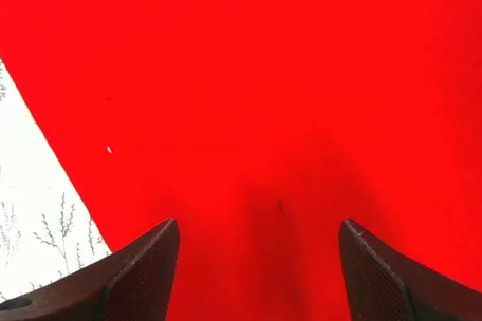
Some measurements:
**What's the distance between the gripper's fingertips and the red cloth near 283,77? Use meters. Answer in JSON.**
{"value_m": 0.086}

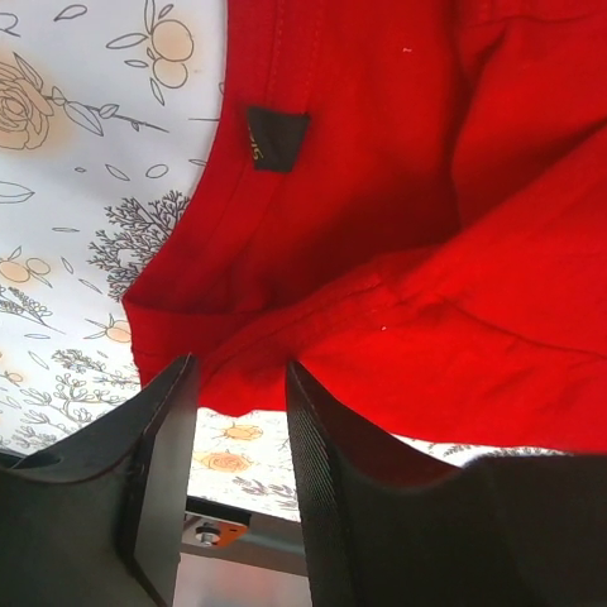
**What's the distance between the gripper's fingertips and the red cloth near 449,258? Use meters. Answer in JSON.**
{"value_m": 0.070}

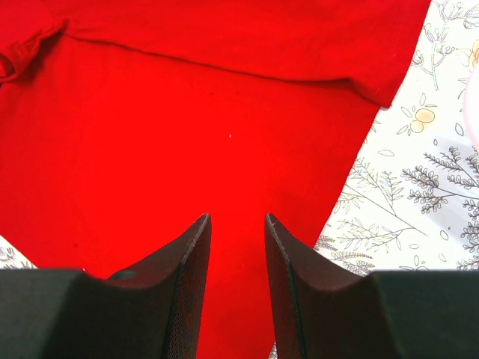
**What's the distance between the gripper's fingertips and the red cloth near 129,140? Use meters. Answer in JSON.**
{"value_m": 0.192}

